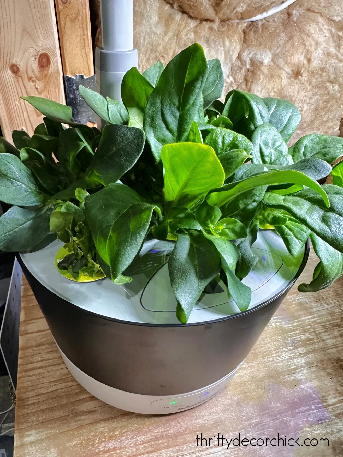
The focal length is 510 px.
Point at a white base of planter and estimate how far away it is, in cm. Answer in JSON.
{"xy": [143, 399], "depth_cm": 50.9}
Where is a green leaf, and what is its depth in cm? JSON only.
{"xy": [176, 100], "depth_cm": 40.5}
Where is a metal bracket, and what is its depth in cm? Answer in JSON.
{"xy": [77, 98], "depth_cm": 74.5}
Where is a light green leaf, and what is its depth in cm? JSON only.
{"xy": [264, 181], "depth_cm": 36.7}
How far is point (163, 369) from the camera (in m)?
0.466
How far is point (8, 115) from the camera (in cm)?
71.1
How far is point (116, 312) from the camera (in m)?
0.430
